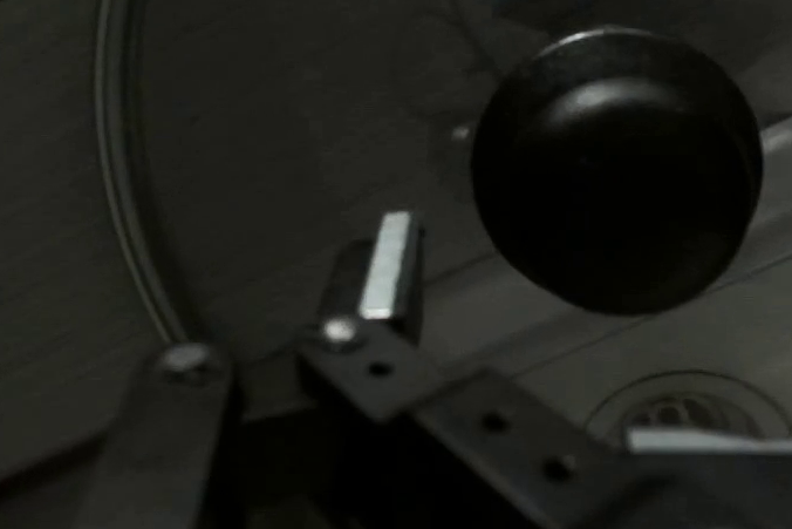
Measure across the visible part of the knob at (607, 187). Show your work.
Actual size ≈ 5.2 cm
Edges: (554, 294), (681, 40)
Apparent size = sqrt((681 - 554)^2 + (294 - 40)^2) = 284 px
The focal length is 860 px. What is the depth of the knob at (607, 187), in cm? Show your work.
Depth = focal length * actual size / apparent size = 860 * 5.2 / 284 = 15.7 cm
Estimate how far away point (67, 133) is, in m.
0.238
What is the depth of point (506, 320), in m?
0.240
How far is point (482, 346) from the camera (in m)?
0.243
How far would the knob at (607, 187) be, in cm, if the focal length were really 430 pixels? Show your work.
Depth = focal length * actual size / apparent size = 430 * 5.2 / 284 = 7.9 cm
